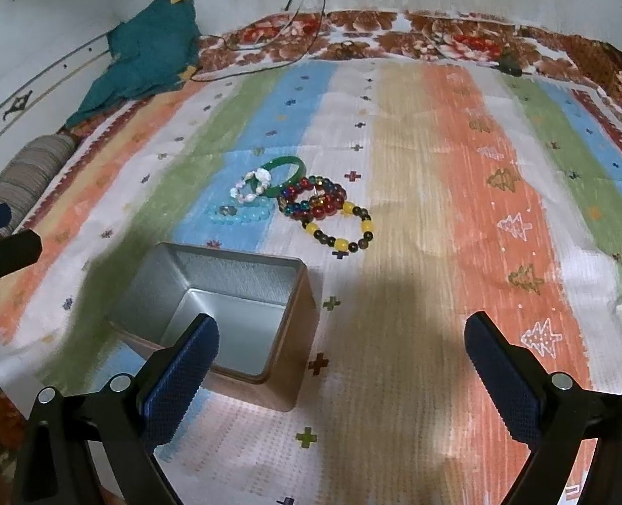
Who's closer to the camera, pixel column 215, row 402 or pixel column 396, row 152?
Pixel column 215, row 402.
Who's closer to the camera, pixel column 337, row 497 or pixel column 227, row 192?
Pixel column 337, row 497.
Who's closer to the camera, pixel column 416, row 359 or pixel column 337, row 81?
Pixel column 416, row 359.
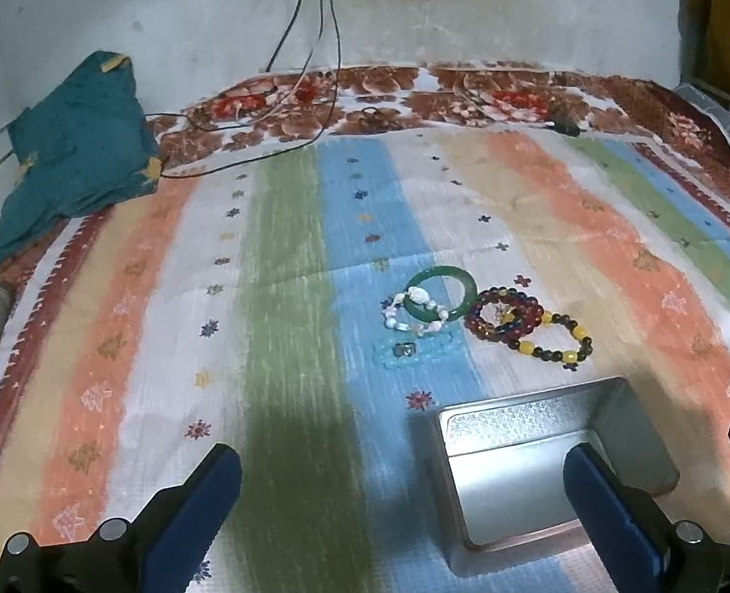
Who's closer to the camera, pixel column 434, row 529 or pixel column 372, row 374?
Pixel column 434, row 529.
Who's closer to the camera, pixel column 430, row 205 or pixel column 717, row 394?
Pixel column 717, row 394.
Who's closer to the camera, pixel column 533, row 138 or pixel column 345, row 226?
Pixel column 345, row 226.
